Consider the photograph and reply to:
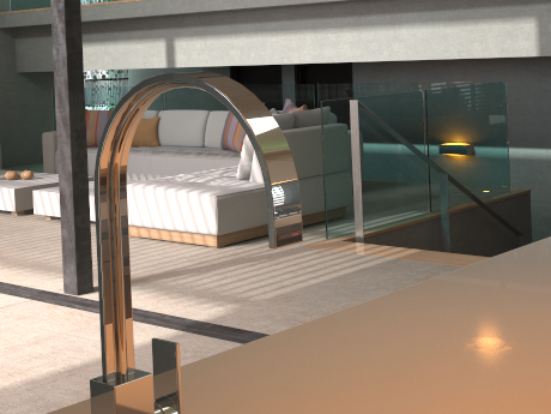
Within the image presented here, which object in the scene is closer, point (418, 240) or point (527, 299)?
point (527, 299)

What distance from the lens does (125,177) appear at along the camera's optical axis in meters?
1.13

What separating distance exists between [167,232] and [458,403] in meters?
6.36

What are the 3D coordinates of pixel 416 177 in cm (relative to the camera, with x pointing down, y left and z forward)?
(-24, -110, 846)

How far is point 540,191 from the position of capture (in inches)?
425

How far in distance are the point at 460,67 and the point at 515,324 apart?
380 inches

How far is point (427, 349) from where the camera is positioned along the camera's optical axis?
1.65 meters

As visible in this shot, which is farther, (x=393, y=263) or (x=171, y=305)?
(x=393, y=263)

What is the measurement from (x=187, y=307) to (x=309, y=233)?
226 centimetres

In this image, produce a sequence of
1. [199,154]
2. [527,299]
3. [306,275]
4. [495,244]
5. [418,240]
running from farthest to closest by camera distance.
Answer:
1. [199,154]
2. [495,244]
3. [418,240]
4. [306,275]
5. [527,299]

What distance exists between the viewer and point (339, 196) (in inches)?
303

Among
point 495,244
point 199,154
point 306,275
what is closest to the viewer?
point 306,275

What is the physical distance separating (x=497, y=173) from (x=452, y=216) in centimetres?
101

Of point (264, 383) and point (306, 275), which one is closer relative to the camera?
point (264, 383)

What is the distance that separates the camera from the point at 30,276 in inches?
263

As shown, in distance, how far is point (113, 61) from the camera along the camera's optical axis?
39.8ft

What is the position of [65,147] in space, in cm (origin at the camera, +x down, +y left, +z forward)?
(-34, 121, 603)

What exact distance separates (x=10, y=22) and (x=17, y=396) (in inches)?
362

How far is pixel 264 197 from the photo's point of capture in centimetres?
767

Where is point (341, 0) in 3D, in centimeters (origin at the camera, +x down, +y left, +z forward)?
(-188, -61, 960)

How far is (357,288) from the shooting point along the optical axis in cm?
608

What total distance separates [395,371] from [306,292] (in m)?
4.50

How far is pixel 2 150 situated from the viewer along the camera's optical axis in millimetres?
13274
